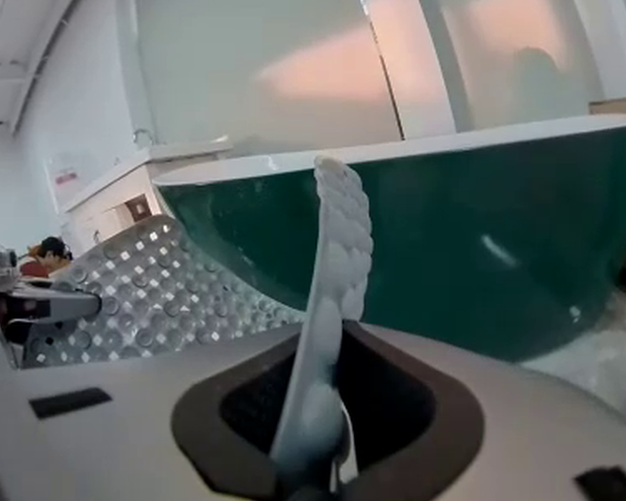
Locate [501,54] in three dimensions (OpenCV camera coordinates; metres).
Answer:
(0.813, -0.820, 0.693)

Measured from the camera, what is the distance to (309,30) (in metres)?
0.934

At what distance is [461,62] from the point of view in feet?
2.559

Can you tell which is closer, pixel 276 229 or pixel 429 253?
pixel 429 253

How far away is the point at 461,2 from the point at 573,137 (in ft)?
3.412

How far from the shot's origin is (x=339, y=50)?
0.938m

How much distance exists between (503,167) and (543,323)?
37.9 centimetres

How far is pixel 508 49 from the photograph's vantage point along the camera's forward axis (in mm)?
669

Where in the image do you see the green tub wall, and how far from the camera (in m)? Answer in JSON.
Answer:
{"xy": [478, 242], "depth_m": 0.338}

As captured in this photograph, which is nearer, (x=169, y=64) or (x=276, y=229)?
(x=276, y=229)

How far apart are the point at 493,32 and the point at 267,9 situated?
1.131 meters

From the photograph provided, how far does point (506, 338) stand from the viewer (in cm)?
44.2

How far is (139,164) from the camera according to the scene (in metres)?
0.804

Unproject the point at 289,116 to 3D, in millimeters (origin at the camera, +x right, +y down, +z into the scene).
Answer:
(-132, -675, 1163)

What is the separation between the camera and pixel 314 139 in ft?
3.846

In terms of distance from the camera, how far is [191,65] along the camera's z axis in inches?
48.33

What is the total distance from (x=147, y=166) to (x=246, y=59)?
81.4 cm

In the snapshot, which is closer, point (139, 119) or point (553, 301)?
point (553, 301)
